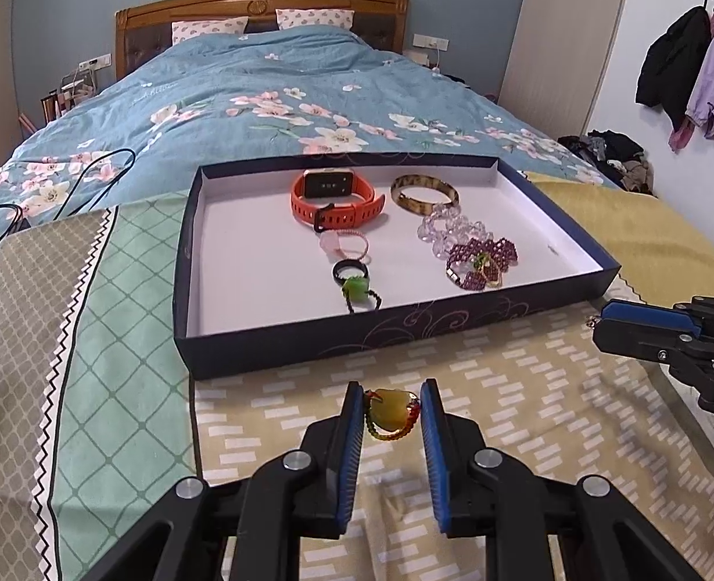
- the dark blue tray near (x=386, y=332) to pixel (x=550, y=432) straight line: 10.1 cm
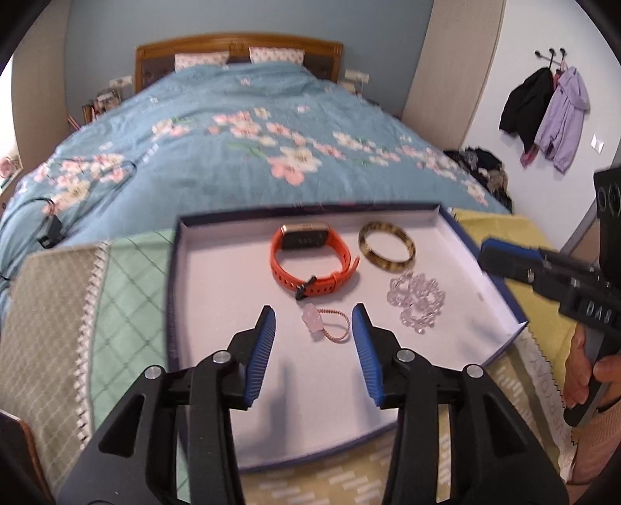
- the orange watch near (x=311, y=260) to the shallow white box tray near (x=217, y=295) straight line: 8.3 cm
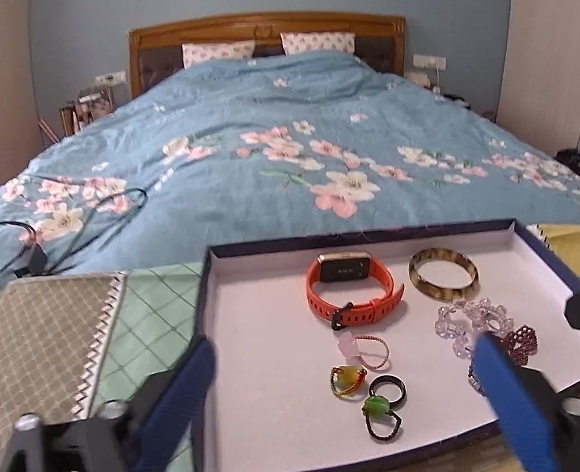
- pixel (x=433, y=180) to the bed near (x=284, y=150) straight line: 30.4 cm
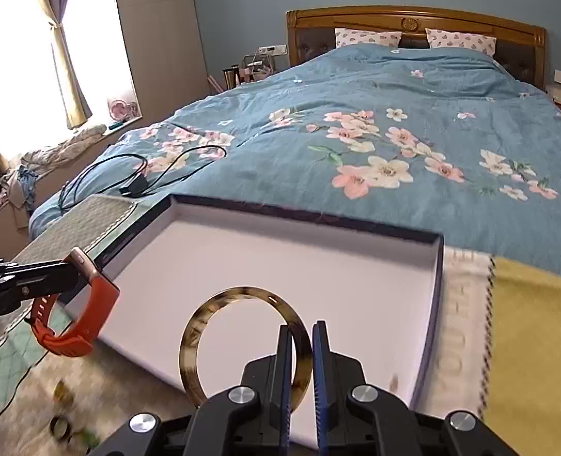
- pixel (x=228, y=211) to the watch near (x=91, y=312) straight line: 20.6 cm
